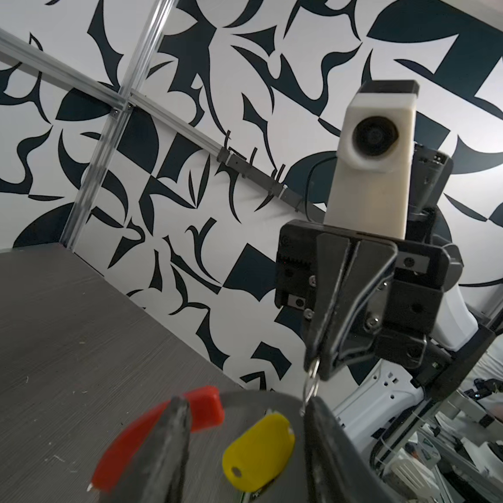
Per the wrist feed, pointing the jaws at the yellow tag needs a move down.
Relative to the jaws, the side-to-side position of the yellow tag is 0.5cm right.
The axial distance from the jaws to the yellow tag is 0.5cm.
